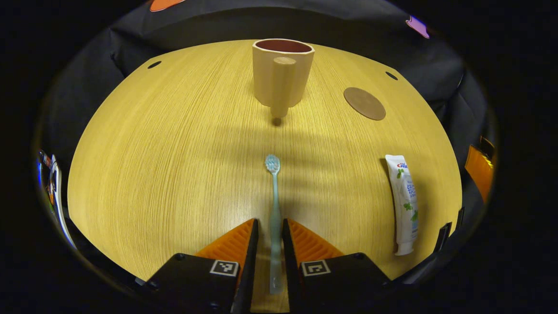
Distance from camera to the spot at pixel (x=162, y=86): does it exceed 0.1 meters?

yes

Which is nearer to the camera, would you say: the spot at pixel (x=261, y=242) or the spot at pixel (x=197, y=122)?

The spot at pixel (x=261, y=242), I think.

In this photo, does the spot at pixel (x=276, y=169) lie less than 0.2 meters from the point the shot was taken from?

yes

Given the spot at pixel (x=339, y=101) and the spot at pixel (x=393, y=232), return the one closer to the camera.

The spot at pixel (x=393, y=232) is nearer the lens.

